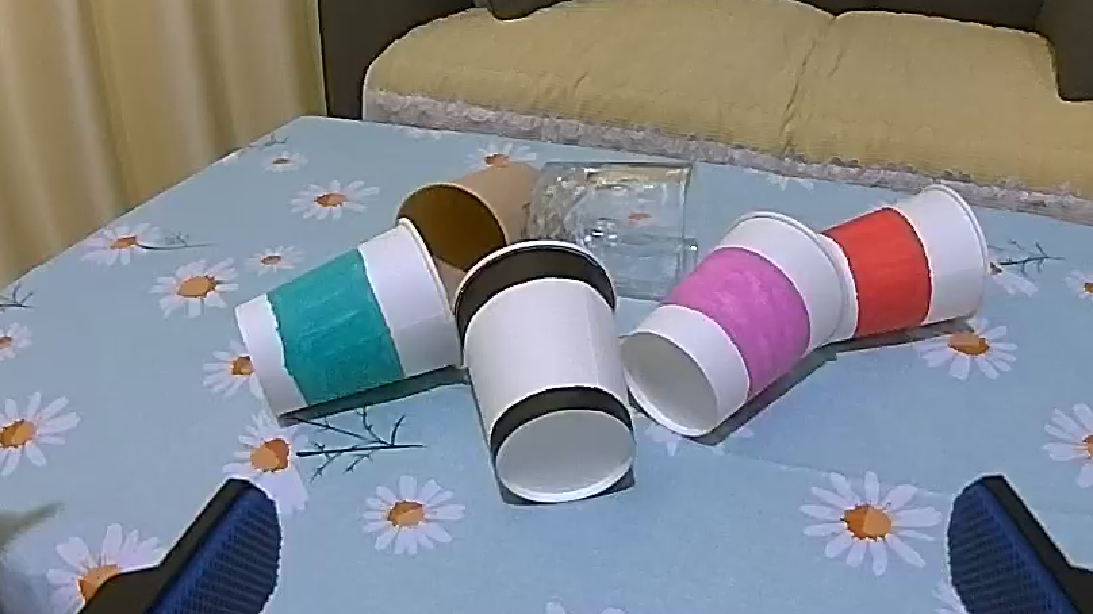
the teal-banded cup @ (364, 318) grasp width (millimeters) = 59
the teal-banded cup @ (364, 318) depth estimate (millimeters) = 347
